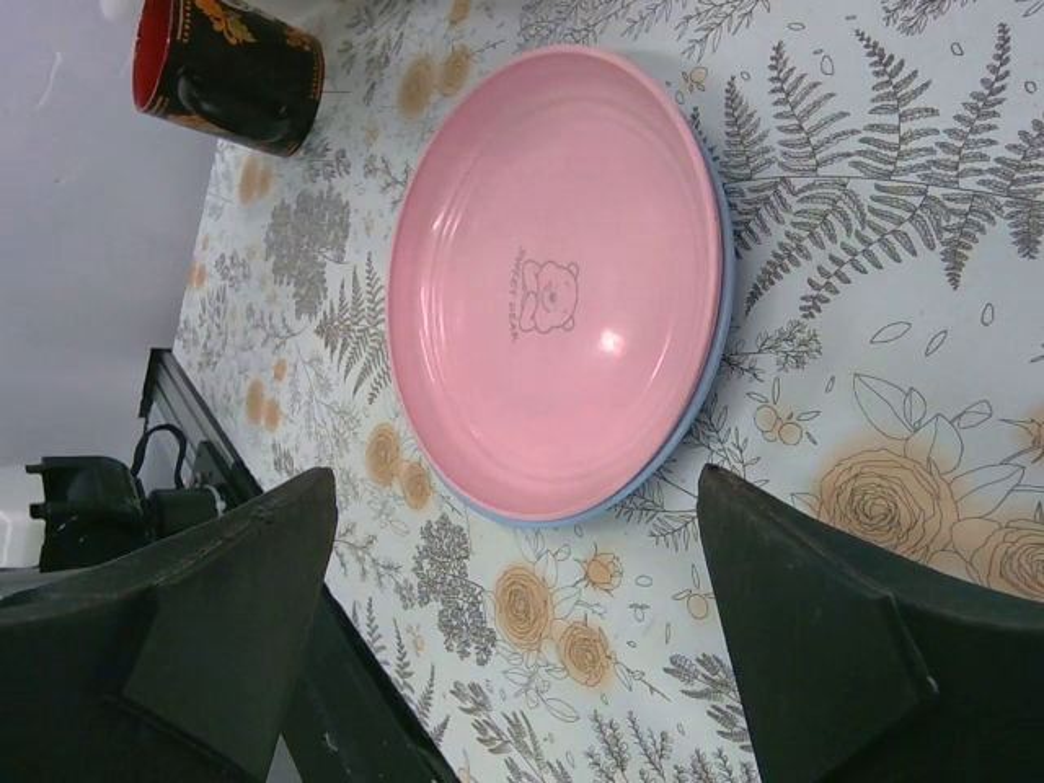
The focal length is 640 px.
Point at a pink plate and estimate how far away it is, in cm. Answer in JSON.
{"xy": [557, 278], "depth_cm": 28.9}
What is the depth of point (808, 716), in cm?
9.1
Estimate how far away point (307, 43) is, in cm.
50.5
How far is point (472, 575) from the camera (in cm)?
34.0
